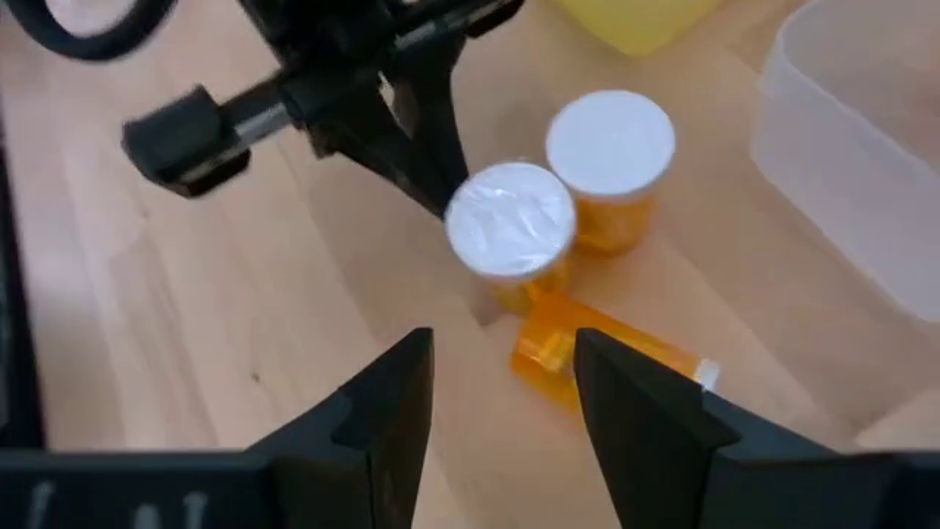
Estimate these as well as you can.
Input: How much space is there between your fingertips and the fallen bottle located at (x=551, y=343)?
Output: 8.5 centimeters
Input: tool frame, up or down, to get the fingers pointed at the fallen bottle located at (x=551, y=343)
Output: down
